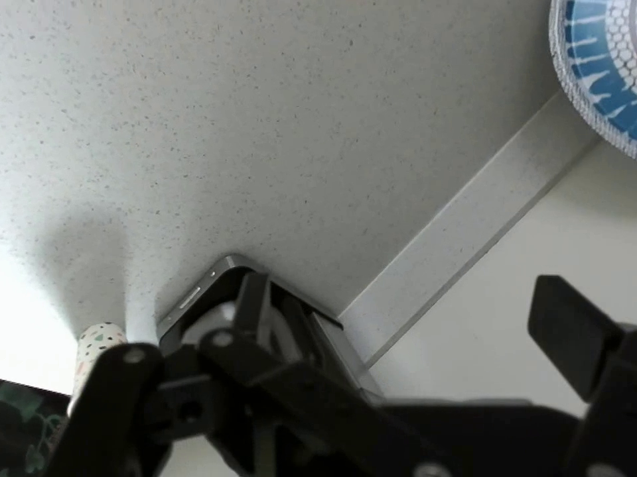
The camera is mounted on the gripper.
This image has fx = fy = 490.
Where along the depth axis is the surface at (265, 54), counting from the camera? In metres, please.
0.527 metres

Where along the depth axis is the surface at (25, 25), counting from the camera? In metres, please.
0.423 metres

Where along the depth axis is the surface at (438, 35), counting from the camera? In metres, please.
0.607 metres

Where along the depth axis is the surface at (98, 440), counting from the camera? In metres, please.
0.082 metres

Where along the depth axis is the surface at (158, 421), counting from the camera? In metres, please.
0.109 metres

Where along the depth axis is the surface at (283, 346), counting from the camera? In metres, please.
0.591 metres

